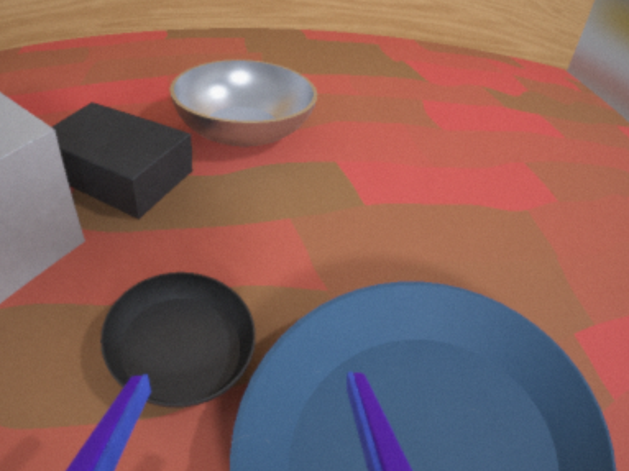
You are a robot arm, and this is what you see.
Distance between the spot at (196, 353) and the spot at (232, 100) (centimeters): 24.2 centimeters
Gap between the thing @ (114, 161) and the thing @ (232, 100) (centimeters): 1.5 centimeters
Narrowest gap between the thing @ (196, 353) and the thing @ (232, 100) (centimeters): 11.5 centimeters
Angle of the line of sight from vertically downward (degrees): 46°
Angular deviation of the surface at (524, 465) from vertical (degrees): 90°
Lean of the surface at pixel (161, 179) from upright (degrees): 0°
